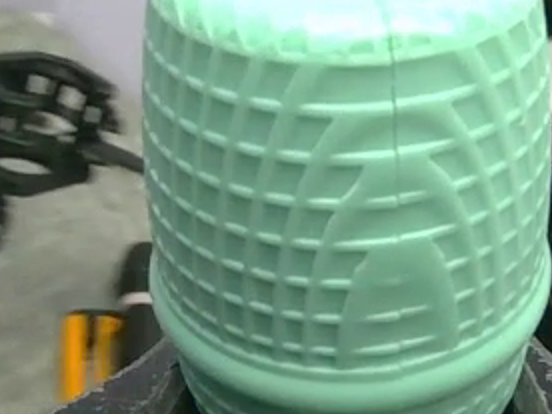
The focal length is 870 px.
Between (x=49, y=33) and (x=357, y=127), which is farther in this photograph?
(x=49, y=33)

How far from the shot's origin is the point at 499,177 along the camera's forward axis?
0.07 m

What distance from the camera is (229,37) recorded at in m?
0.07

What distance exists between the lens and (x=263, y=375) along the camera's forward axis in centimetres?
8.5

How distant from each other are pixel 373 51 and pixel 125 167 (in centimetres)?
80.4

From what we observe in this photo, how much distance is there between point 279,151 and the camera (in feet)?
0.23

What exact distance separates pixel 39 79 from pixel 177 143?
18.80 inches

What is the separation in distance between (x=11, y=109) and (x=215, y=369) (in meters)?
0.45

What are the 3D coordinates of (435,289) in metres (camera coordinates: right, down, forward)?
(0.015, 0.007, 0.077)

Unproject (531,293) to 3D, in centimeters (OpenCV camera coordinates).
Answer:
(2.7, 0.9, 8.9)

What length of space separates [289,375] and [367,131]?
0.089 feet

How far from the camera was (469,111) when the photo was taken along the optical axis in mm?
70

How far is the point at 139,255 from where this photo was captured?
70.1 cm

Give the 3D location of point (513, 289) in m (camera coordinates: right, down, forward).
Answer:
(0.024, 0.008, 0.084)

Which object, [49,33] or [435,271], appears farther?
[49,33]

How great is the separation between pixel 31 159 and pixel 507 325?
1.579 feet

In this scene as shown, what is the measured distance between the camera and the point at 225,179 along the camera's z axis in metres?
0.07

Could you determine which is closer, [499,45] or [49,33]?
[499,45]

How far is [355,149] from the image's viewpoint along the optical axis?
70mm

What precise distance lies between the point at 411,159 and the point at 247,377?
0.03 m

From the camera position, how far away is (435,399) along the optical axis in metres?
0.08
